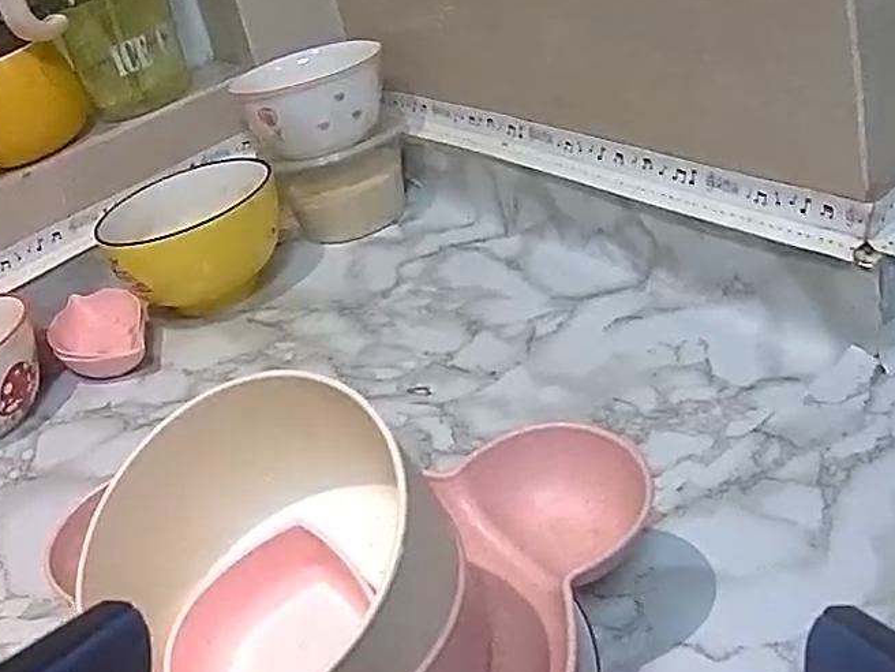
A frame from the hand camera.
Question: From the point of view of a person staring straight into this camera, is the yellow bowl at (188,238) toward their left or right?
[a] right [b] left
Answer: [a] right

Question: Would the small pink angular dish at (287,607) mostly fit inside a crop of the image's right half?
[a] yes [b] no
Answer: [b] no

